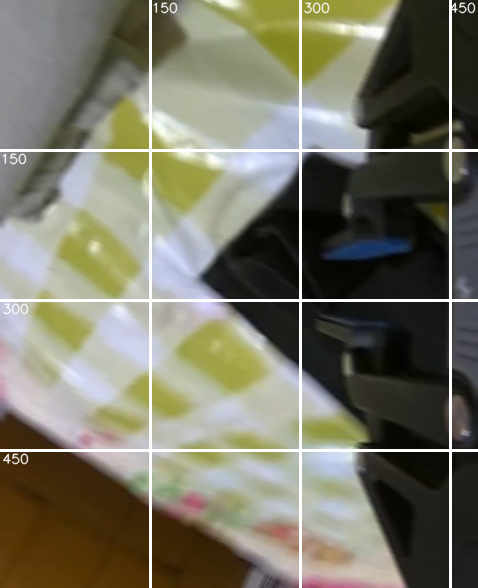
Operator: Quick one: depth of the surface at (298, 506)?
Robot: About 0.451 meters.
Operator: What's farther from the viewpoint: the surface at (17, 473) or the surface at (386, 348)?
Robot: The surface at (17, 473).
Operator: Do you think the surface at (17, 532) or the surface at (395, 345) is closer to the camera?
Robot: The surface at (395, 345).
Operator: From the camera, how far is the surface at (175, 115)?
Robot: About 0.157 meters.
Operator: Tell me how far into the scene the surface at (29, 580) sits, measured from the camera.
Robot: About 1.614 meters.
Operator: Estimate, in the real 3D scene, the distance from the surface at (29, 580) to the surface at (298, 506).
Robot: About 1.957 meters.
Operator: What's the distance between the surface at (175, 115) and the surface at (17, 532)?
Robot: About 2.203 meters.
